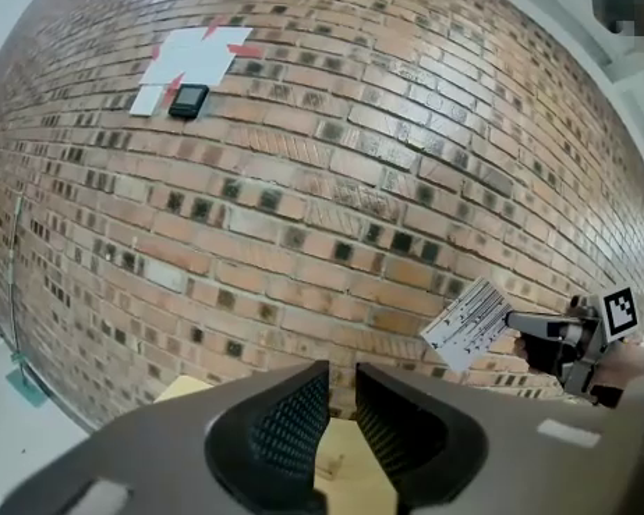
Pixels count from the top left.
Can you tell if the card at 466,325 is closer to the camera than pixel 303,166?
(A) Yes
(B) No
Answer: (A)
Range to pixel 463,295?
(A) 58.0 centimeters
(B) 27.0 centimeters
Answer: (B)
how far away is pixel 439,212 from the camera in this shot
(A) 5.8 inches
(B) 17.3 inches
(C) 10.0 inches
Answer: (B)
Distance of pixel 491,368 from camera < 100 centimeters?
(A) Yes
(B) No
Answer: (A)
